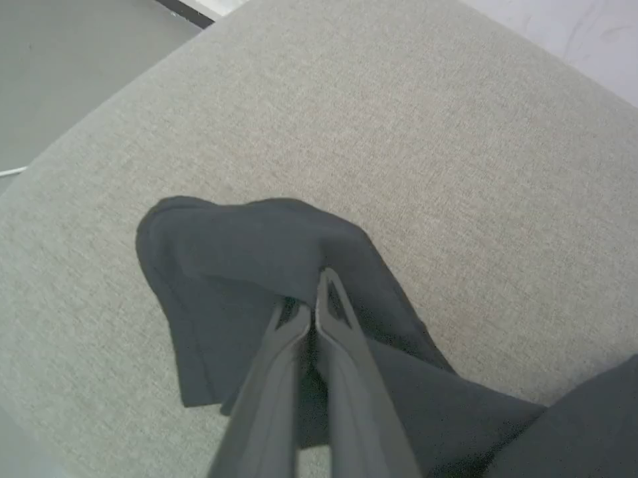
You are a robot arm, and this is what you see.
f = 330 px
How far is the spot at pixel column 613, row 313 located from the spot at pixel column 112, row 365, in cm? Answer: about 30.3cm
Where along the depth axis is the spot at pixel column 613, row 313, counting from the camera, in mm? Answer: about 201mm
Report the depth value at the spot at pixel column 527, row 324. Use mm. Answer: about 193mm
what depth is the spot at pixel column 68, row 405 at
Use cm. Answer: about 17.4cm
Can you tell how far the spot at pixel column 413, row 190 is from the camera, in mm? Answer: about 229mm
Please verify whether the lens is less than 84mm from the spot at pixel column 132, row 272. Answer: no
